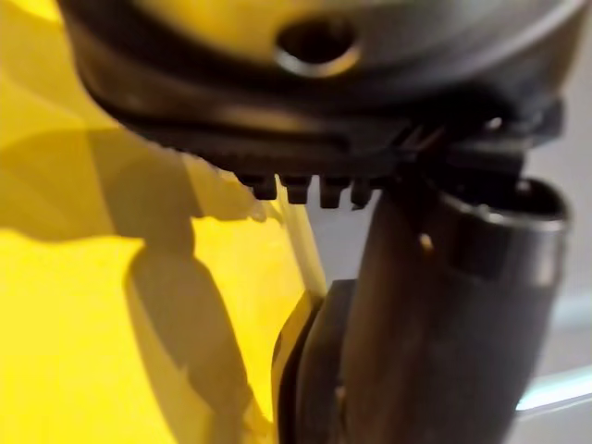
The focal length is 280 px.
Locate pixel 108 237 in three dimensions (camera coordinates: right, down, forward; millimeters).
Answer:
(-60, 0, 83)

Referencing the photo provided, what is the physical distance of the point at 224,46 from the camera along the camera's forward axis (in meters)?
0.041

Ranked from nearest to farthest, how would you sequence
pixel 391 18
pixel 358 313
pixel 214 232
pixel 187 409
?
pixel 391 18
pixel 358 313
pixel 187 409
pixel 214 232

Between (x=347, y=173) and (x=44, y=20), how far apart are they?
0.114 m

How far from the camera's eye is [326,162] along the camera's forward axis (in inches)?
2.48

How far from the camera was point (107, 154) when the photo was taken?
91 millimetres

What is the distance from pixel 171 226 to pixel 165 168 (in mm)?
22

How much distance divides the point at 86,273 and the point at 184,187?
0.146 ft

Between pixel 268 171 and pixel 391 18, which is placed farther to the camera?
pixel 268 171

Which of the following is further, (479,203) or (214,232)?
(214,232)

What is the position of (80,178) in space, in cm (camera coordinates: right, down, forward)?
(-7.0, -1.8, 8.4)

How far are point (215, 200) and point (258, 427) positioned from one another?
0.314 ft

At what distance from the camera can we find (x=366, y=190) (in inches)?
3.41

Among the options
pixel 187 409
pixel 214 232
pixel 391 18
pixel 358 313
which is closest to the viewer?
pixel 391 18

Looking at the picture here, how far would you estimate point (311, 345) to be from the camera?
0.128 m

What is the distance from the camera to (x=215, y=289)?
0.108 metres

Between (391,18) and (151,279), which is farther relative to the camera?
(151,279)

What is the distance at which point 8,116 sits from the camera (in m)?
0.077

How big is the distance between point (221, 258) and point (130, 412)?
5.8 cm

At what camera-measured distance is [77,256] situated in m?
0.076

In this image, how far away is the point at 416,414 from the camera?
5.2 centimetres

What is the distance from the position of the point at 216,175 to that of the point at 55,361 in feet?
0.292

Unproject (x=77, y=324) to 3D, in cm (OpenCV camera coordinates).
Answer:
(-5.9, 2.2, 7.0)
